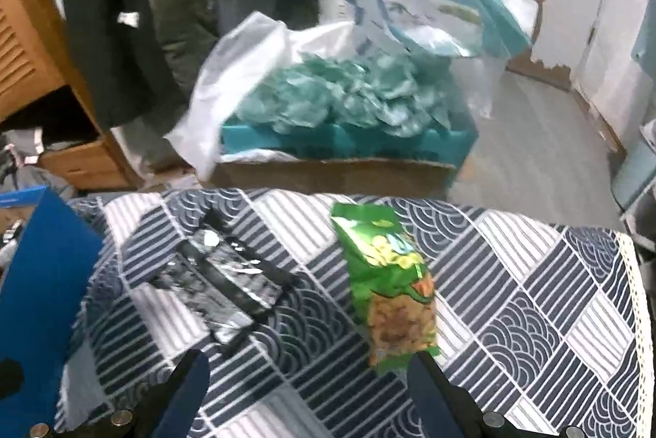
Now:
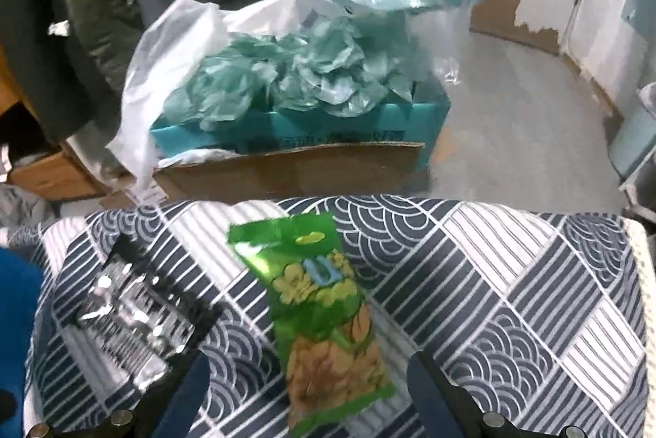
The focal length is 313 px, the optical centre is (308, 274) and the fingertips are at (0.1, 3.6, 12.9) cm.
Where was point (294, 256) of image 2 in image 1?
[378, 231]
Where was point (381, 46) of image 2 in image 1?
[430, 81]
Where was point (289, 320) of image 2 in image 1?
[368, 282]
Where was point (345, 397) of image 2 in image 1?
[410, 346]
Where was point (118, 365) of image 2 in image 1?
[201, 320]
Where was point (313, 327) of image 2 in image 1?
[392, 285]
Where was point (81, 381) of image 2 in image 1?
[147, 340]
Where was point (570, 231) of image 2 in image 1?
[571, 237]
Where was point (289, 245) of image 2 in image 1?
[371, 225]
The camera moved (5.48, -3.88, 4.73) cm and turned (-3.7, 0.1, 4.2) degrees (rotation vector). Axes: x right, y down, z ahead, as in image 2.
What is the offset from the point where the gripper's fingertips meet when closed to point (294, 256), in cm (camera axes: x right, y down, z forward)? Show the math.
In image 1: (378, 231)
Lens distortion: small
Corrected for the turn = (378, 231) rotated by (3.7, -0.1, -4.2) degrees = (374, 205)
Disparity in x = 374 − 294 = 80 px
Pixels from centre = 374 − 308 = 66 px
Depth = (focal length × move right − pixels from centre × move ahead) / disparity = (313 × 5.48 − 66 × 4.73) / 80 = (1715.24 − 312.18) / 80 = 1403.06 / 80 = 17.5 cm
Right of the camera = (x − centre x) × depth / focal length = (294 − 308) × 17.5 / 313 = -0.8 cm
Down from the camera = (y − centre y) × depth / focal length = (256 − 274) × 17.5 / 313 = -1.0 cm
From the fingertips = (right, down, depth) − fingertips = (-0.8, -1.0, 17.5) − (0.1, 3.6, 12.9) = (-0.9, -4.6, 4.6) cm
Between the fingers? no
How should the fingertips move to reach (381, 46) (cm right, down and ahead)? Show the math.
In image 1: (430, 81)
Lens distortion: too large to triangulate
Estimated depth ≈ 22.2 cm
Right of the camera ≈ 6.6 cm
Down from the camera ≈ -20.5 cm
From the fingertips = (right, down, depth) − fingertips = (6.6, -20.5, 22.2) − (0.1, 3.6, 12.9) = (6.5, -24.1, 9.3) cm
Between the fingers? no
